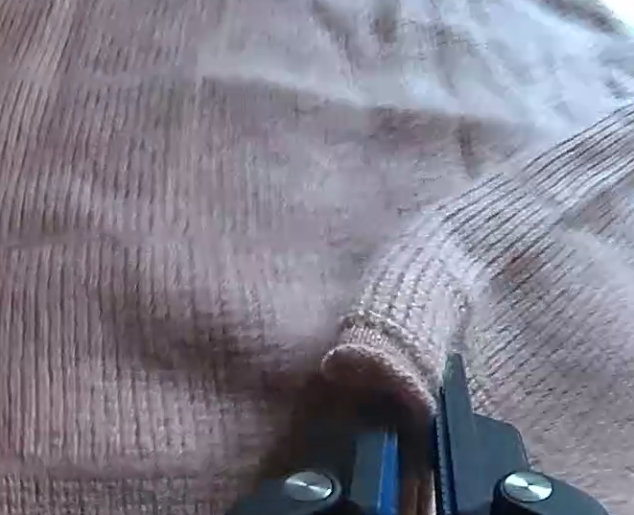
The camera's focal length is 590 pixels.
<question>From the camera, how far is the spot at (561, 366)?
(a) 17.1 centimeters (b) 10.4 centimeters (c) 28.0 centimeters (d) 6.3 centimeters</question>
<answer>(a) 17.1 centimeters</answer>
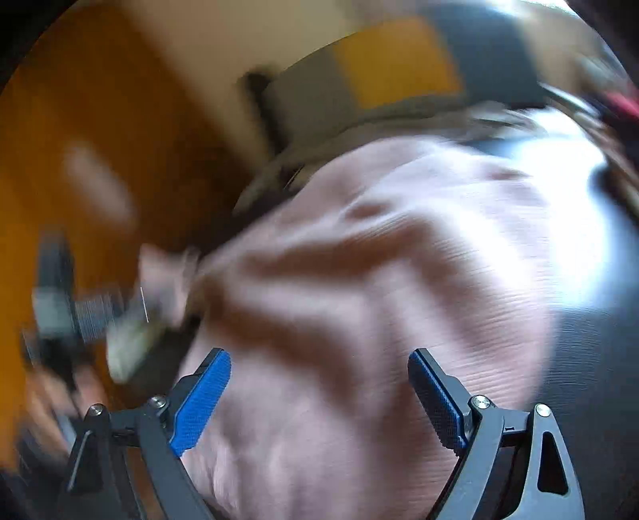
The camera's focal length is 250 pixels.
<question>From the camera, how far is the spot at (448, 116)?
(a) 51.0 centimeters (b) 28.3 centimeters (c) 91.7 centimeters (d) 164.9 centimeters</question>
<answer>(a) 51.0 centimeters</answer>
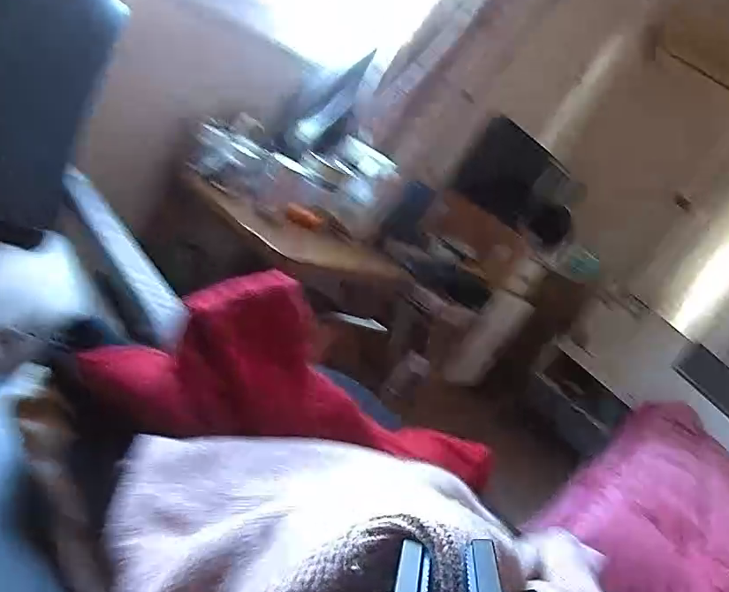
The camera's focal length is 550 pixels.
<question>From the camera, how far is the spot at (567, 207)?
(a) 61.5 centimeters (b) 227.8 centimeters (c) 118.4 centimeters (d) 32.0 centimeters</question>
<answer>(b) 227.8 centimeters</answer>
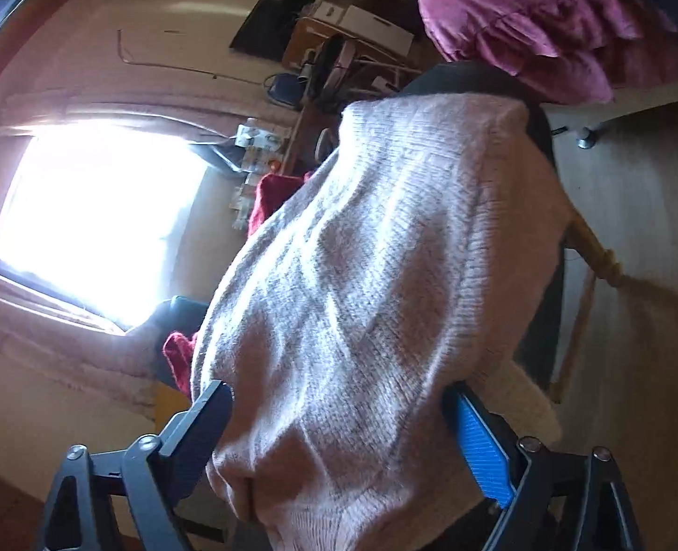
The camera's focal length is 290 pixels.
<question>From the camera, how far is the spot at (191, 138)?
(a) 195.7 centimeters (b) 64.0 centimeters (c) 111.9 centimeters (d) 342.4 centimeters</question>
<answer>(c) 111.9 centimeters</answer>
